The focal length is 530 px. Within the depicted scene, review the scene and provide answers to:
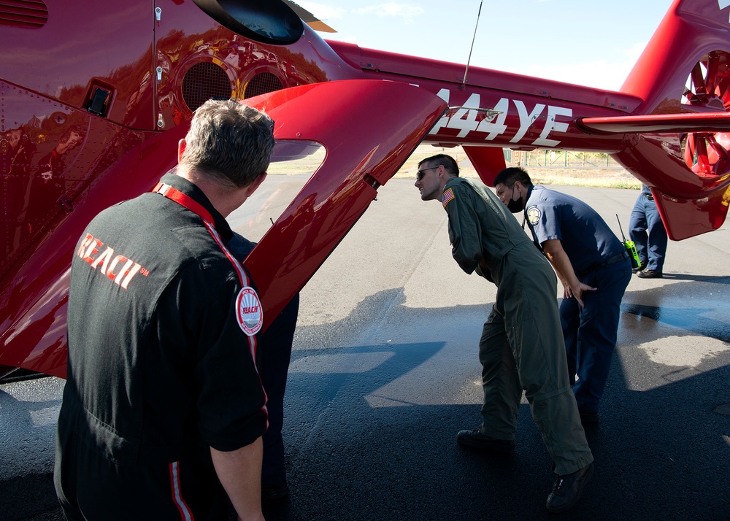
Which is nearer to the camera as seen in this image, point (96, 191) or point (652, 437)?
point (96, 191)

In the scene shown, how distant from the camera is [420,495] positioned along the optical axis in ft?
8.91

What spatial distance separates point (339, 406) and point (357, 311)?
215 cm

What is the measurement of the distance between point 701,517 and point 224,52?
3339 millimetres

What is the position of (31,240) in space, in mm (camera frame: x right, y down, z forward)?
(-1533, -92, 2439)

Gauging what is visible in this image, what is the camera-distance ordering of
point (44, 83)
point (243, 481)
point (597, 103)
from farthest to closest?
1. point (597, 103)
2. point (44, 83)
3. point (243, 481)

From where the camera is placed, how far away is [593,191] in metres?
19.2

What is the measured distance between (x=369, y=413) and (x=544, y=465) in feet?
3.77

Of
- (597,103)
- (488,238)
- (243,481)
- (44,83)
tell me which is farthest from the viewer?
(597,103)

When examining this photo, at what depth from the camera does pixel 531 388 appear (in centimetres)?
269

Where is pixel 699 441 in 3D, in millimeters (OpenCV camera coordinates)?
(2035, 1103, 3230)

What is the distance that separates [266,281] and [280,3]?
1728 millimetres

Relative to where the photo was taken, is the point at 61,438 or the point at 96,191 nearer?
the point at 61,438

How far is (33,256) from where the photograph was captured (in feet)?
7.93

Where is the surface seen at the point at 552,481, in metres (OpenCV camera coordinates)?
(1.01, 1.19, 2.85)

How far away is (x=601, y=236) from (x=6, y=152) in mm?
3382

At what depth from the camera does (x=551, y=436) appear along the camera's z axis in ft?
8.68

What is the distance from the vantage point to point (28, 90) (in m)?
2.34

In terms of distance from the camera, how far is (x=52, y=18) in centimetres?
236

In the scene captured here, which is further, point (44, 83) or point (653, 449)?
point (653, 449)

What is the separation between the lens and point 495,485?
2.81 meters

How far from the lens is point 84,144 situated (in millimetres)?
2500

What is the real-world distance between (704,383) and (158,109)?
4.25 metres
